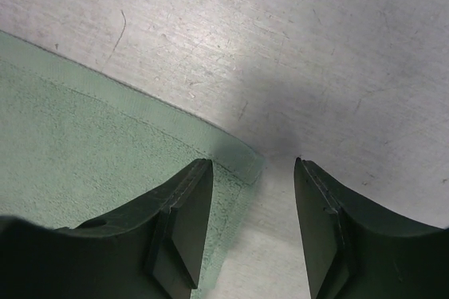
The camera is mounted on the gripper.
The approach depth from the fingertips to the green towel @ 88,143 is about 26 millimetres.
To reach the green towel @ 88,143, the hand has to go left.
